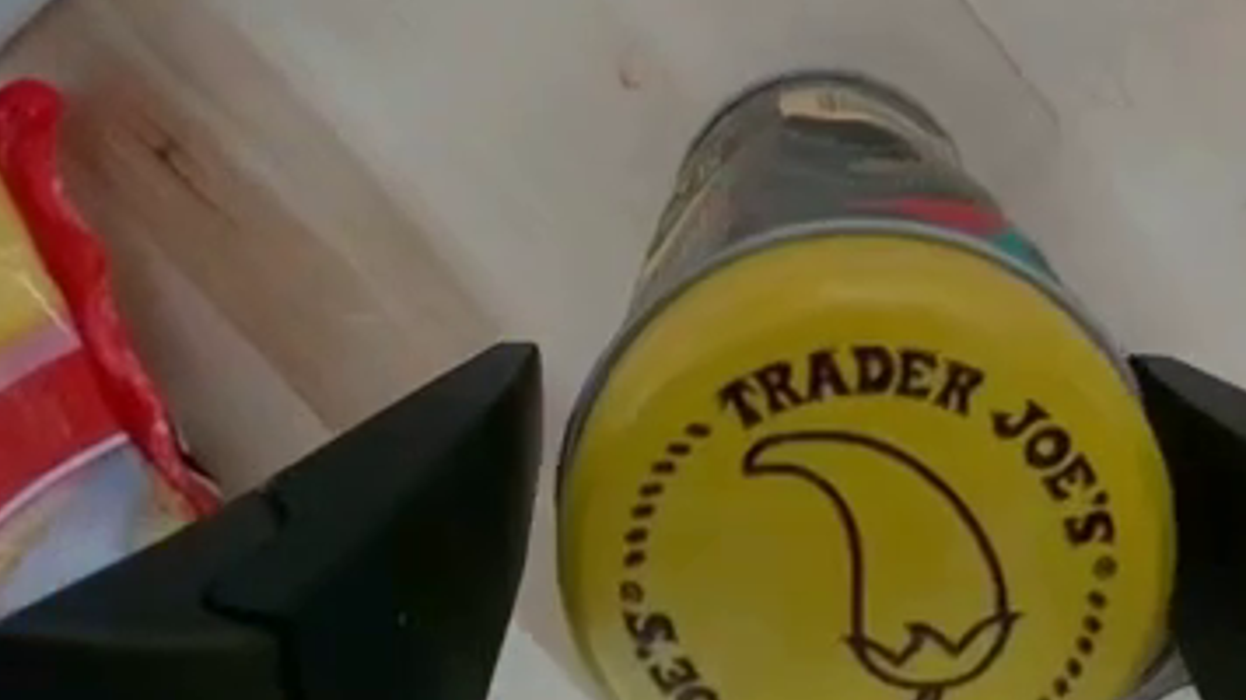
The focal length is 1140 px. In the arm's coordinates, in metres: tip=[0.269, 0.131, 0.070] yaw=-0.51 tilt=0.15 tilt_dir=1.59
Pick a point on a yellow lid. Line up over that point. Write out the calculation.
Yellow lid: at (866, 509)
Where the gripper would land: (837, 394)
Error right in the picture ≈ 0.001 m
Error up in the picture ≈ 0.002 m
Picture right, in the arm's axes = (cos(yaw), sin(yaw)) = (cos(-0.51), sin(-0.51)) = (0.873, -0.488)
Picture up, in the arm's axes = (-sin(yaw), cos(yaw)) = (0.488, 0.873)
Move = error right * picture right + error up * picture up = 0.001 * (0.873, -0.488) + 0.002 * (0.488, 0.873) = (0.002, 0.001) m
Target = tip + move = (0.269, 0.131) + (0.002, 0.001) = (0.271, 0.132) m
Distance to move = sqrt(0.002^2 + 0.001^2) = 0.002 m
Lined up before moving (within 0.02 m)? 0.002 < 0.02, so yes
